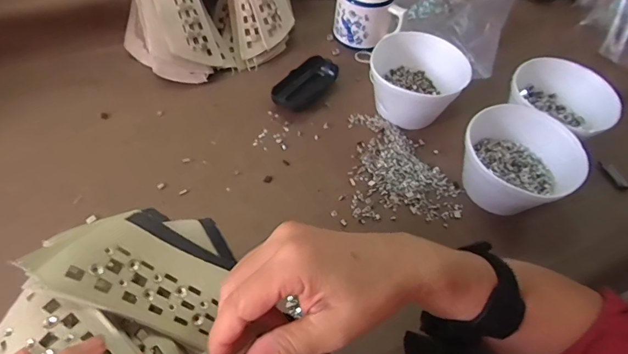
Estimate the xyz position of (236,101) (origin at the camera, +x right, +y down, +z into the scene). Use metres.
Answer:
(-0.109, -0.106, 0.596)

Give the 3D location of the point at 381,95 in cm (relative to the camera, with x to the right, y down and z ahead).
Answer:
(8.9, -10.7, 55.8)

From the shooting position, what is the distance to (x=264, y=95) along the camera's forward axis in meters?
0.604

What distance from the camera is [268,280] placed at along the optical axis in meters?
0.224

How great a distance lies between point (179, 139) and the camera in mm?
546

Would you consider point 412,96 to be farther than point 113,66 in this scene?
No

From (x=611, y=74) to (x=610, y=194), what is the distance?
290 mm

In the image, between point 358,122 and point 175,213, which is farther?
point 358,122

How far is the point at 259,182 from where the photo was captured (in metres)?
0.520

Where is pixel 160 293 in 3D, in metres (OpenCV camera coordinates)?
(-0.097, 0.074, 0.269)

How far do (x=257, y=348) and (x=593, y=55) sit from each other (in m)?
0.822

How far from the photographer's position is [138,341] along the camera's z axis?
25.8 centimetres

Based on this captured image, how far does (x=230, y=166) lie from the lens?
0.529m

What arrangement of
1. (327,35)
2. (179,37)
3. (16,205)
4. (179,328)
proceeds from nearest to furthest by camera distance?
(179,328)
(16,205)
(179,37)
(327,35)

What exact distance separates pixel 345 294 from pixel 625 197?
1.663 ft

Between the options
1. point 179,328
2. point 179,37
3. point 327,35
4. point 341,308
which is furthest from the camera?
point 327,35

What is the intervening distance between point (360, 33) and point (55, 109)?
449 millimetres

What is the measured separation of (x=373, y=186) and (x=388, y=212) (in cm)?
3.9

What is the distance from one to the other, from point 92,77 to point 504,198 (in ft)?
1.875

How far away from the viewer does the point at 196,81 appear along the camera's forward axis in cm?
60.3

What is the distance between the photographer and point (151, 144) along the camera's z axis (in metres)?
0.538

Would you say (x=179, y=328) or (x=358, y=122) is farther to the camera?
(x=358, y=122)

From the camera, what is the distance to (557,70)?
1.881 feet
